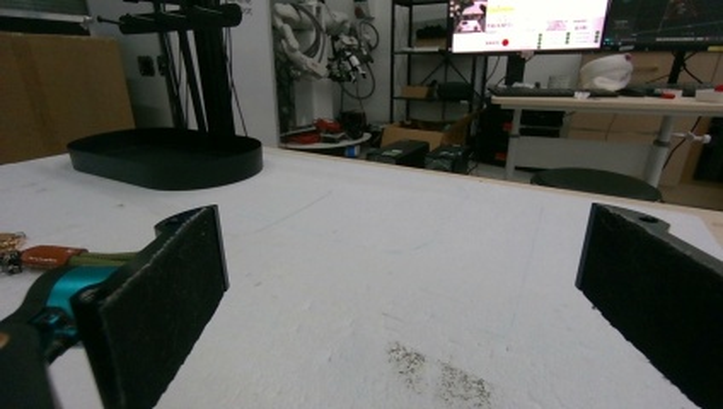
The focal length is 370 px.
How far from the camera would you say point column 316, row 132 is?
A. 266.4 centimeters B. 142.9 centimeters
A.
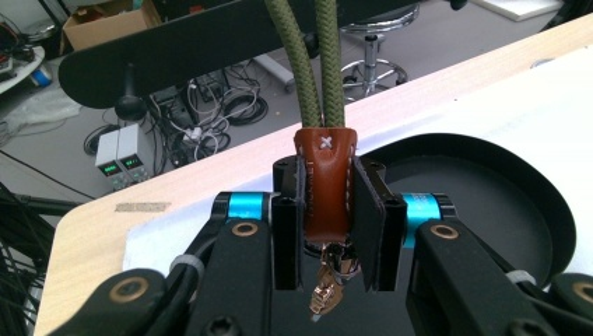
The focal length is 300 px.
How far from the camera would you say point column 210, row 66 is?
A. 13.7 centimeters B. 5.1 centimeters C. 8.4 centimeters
A.
